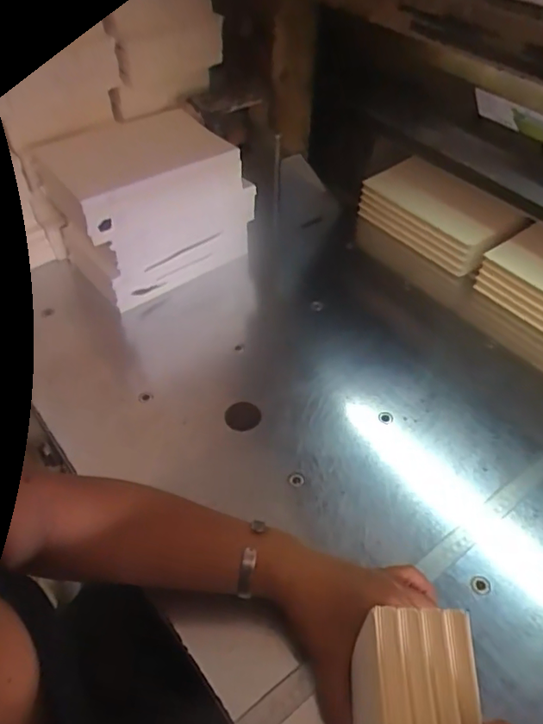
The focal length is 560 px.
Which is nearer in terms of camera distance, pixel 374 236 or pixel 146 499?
pixel 146 499

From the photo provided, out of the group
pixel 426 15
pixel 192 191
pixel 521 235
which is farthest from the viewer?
pixel 521 235

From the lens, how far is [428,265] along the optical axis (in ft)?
2.760

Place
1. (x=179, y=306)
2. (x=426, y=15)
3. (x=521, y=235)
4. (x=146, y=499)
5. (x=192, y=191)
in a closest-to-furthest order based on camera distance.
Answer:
(x=146, y=499) → (x=426, y=15) → (x=192, y=191) → (x=521, y=235) → (x=179, y=306)

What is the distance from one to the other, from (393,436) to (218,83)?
653 millimetres

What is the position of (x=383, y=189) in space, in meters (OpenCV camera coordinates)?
(0.172, -0.266, 0.856)

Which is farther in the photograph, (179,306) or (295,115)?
(179,306)

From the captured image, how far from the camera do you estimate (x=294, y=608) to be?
45.9 centimetres

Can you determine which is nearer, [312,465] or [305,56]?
[312,465]

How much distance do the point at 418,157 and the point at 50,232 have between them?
1.704 ft

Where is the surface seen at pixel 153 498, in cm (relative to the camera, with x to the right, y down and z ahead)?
(-9.8, 11.4, 46.2)

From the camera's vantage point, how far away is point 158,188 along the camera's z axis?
63.7 cm

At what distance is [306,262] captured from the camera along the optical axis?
37.90 inches

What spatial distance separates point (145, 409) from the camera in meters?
0.639

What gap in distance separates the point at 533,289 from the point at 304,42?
0.442 meters

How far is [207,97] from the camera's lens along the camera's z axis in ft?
2.350

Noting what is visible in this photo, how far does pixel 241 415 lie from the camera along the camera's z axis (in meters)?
0.626

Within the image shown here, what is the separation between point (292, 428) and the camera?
625 mm

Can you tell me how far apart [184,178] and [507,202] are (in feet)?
1.370

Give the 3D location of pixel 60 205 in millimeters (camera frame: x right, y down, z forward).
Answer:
(-262, -195, 692)

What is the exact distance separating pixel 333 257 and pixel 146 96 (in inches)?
14.83

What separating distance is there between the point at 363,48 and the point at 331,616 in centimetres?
62.2

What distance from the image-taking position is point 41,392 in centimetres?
63.9
